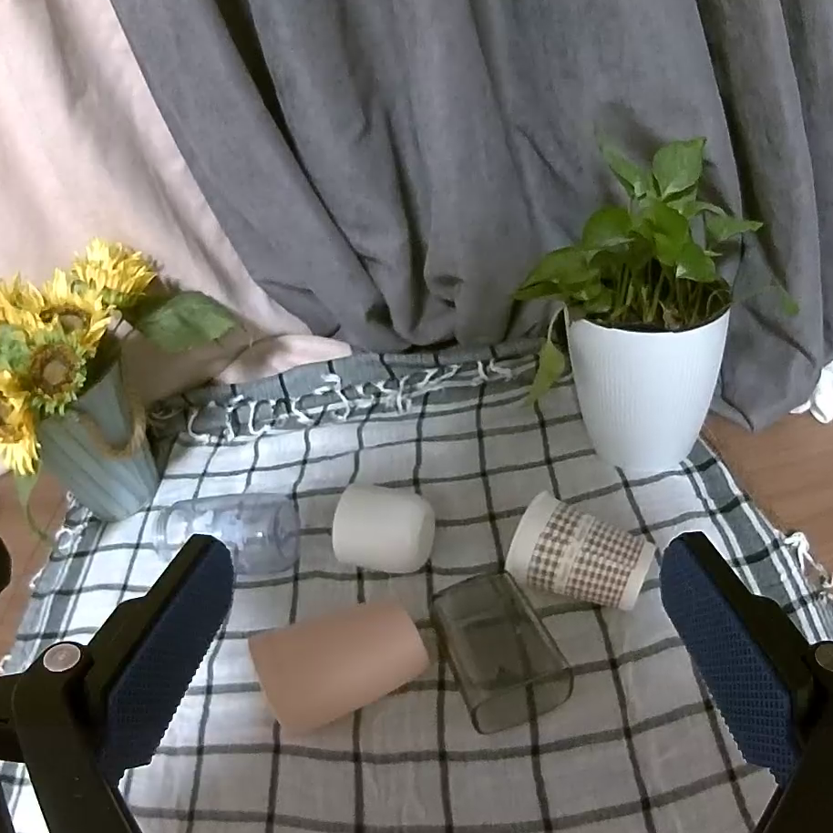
Tell me the width of the white cup seen at (379, 528) in the real world. Give it in centimetres. Answer: 7.6 centimetres
Say the depth of the white plant pot seen at (647, 387). Give it in centimetres. Answer: 41.1 centimetres
What is the distance between the camera and the checked cloth seen at (591, 819), in centimetres? Answer: 24.4 centimetres
